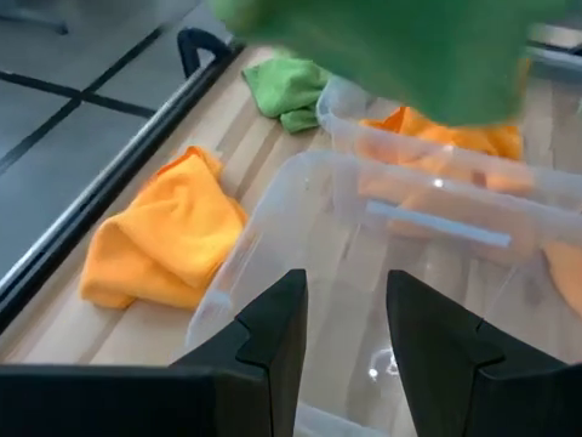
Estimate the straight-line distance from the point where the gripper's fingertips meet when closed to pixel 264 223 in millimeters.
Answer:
170

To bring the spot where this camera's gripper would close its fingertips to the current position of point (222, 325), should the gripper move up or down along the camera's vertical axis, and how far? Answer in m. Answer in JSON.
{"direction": "down", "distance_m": 0.043}

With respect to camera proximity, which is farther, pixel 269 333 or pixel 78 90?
pixel 78 90

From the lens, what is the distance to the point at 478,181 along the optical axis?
0.301m

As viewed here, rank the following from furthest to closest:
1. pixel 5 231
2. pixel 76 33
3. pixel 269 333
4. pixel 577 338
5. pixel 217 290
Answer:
pixel 76 33, pixel 5 231, pixel 577 338, pixel 217 290, pixel 269 333

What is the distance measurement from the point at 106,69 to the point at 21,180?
0.837 m

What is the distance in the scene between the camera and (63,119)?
1.969 meters

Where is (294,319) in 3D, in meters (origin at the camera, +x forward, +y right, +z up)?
(0.076, 0.001, -0.020)

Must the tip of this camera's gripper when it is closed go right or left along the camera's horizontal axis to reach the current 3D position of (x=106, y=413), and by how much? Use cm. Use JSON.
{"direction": "left", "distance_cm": 3.3}

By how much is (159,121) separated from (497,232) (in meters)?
0.444

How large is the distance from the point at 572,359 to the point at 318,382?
0.231 m

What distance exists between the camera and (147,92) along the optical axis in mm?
2082

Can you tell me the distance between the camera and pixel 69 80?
2.176 m

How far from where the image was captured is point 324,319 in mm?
369

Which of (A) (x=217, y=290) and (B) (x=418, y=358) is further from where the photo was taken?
(A) (x=217, y=290)

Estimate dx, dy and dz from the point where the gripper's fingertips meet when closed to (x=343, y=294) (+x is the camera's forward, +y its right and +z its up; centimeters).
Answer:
(27.5, 3.5, -5.5)

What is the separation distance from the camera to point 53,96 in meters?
2.085

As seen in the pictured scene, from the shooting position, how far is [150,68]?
7.292 ft

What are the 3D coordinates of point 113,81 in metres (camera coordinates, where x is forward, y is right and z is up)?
(2.156, -0.946, 0.729)

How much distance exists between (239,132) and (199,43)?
0.657 ft

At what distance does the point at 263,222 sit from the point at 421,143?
0.140 meters

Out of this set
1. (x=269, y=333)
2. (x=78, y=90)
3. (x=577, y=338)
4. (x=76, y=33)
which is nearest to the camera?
(x=269, y=333)

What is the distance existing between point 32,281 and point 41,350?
0.075 m

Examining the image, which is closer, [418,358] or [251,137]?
[418,358]

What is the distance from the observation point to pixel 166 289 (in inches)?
14.46

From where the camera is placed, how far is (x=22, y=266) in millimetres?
410

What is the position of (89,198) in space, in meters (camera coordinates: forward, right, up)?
(0.464, -0.231, 0.023)
